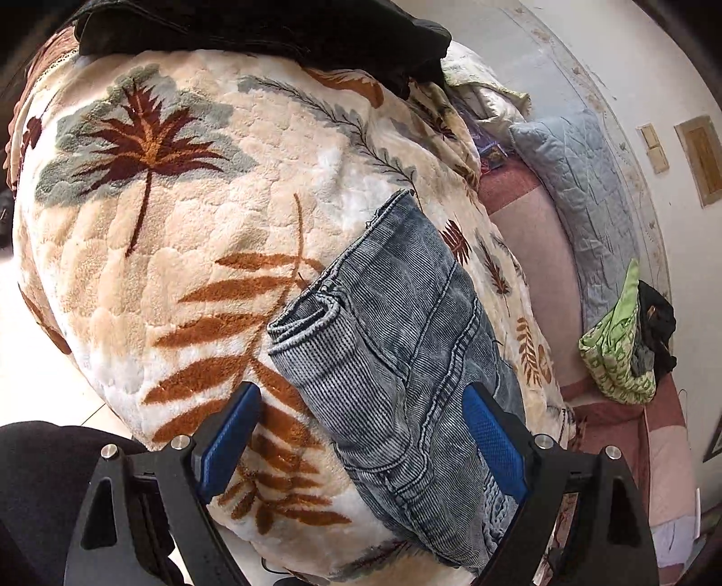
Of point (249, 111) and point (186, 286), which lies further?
point (249, 111)

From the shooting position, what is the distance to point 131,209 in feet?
0.295

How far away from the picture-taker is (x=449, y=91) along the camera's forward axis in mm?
512

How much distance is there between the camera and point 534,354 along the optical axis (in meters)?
0.465

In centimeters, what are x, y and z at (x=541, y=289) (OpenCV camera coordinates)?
(49.7, -5.5, 63.6)

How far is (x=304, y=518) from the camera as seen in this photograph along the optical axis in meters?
0.115

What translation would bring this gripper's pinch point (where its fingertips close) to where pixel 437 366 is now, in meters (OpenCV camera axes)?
(0.046, -0.001, 0.027)

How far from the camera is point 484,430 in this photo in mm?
88

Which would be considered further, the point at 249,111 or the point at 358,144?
the point at 358,144

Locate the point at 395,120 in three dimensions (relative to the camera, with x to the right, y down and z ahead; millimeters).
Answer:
(52, -269, 324)

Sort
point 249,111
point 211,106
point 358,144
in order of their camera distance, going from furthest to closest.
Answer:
point 358,144
point 249,111
point 211,106

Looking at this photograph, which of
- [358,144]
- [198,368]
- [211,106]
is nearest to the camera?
[198,368]

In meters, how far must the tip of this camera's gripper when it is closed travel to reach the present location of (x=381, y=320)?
0.035

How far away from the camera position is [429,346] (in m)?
0.161

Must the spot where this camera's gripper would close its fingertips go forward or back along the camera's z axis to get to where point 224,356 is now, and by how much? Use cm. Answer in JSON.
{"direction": "back", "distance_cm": 2.0}

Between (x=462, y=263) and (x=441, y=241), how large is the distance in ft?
0.509

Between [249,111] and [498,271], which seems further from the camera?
[498,271]

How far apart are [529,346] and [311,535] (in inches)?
19.69

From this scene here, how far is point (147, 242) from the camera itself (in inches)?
3.79

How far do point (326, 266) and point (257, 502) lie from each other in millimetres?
134

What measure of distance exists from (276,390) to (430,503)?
0.098 meters

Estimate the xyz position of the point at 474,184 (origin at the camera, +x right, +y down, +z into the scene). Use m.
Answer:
(0.264, -0.287, 0.549)

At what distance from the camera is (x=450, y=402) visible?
15.1 centimetres

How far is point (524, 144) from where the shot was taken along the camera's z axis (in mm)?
504

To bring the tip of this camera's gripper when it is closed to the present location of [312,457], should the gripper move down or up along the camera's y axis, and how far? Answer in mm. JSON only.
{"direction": "down", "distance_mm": 41}

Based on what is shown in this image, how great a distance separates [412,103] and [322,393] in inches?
22.20

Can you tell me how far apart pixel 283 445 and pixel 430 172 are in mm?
327
